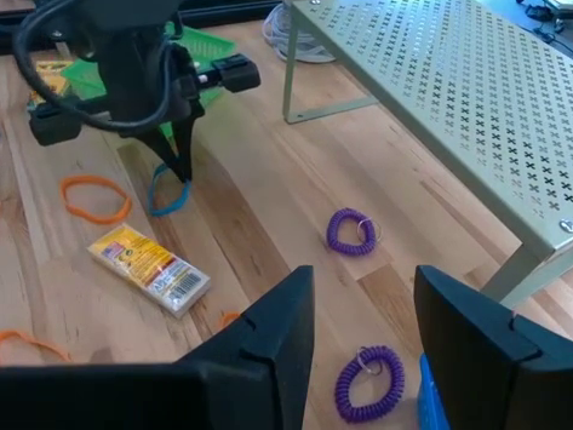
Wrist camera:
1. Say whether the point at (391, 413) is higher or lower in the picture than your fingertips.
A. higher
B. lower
B.
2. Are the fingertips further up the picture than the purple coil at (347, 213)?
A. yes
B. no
B.
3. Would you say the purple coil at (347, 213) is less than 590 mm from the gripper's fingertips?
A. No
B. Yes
B.
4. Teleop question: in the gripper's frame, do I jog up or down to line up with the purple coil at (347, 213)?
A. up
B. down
B.
